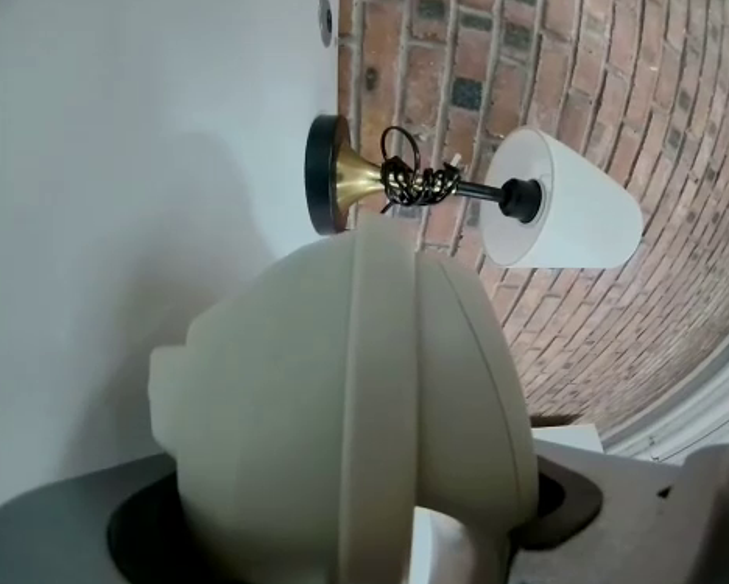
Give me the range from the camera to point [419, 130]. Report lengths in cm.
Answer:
It's 29.4 cm away.
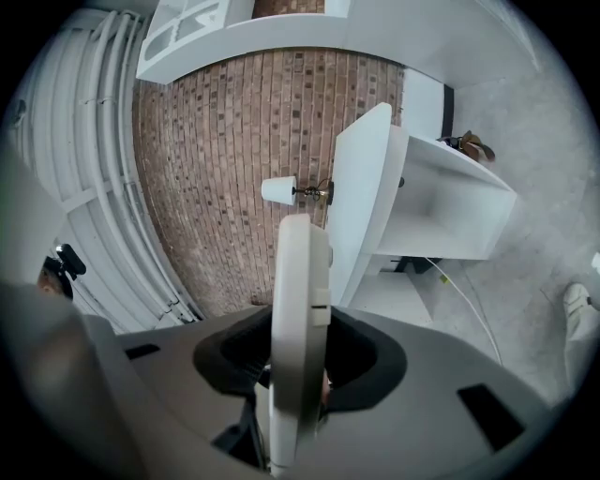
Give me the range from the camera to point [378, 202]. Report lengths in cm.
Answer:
It's 29.3 cm away.
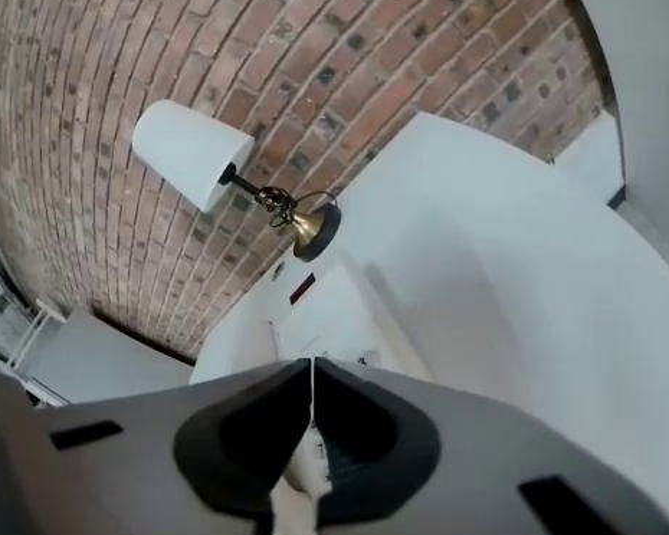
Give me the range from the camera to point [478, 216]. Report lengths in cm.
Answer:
It's 17.5 cm away.
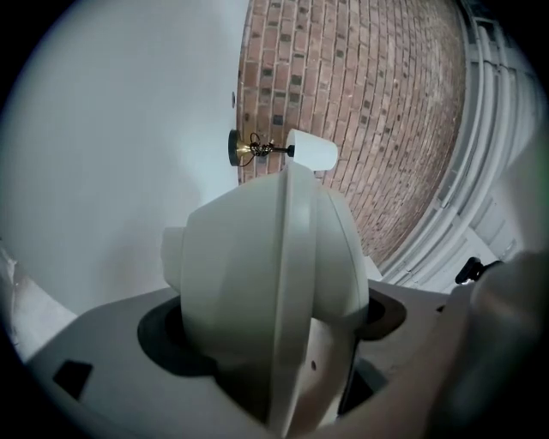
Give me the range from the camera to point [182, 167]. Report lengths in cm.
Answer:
It's 15.3 cm away.
